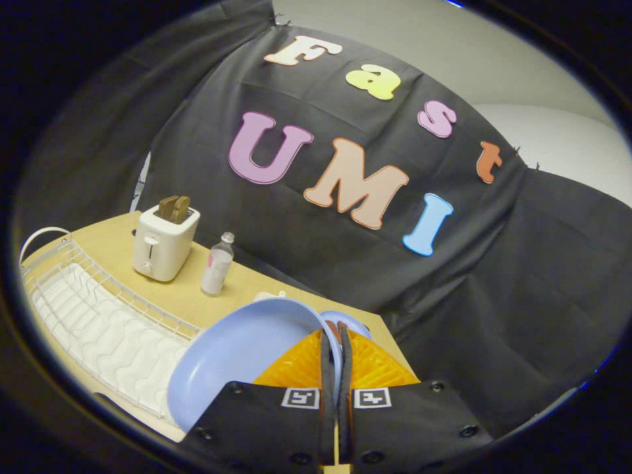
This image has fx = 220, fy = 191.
<question>At which pixel can you see a white toaster, and how far away, in metres? (Use 'absent' if it's out of view.)</question>
<answer>column 164, row 245, 0.420 metres</answer>
